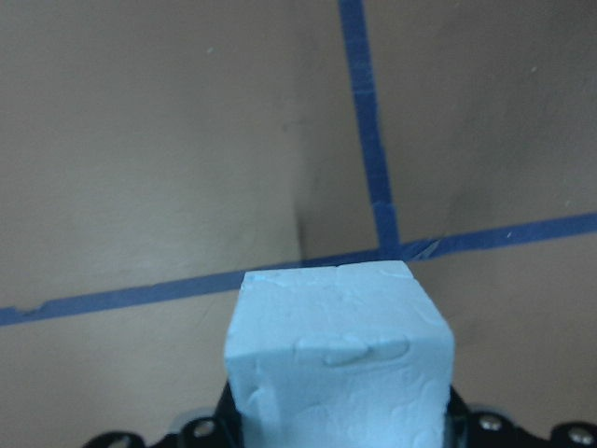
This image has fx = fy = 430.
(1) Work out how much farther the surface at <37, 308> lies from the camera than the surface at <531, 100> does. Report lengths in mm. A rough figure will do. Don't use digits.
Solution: thirty-four millimetres
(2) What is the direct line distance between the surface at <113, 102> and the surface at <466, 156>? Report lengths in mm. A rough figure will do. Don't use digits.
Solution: one hundred fifty-nine millimetres
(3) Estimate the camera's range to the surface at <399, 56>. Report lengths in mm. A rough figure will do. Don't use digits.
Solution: one hundred eighty-four millimetres
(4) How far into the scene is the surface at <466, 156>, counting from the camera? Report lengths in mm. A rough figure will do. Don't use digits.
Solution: one hundred ninety-five millimetres
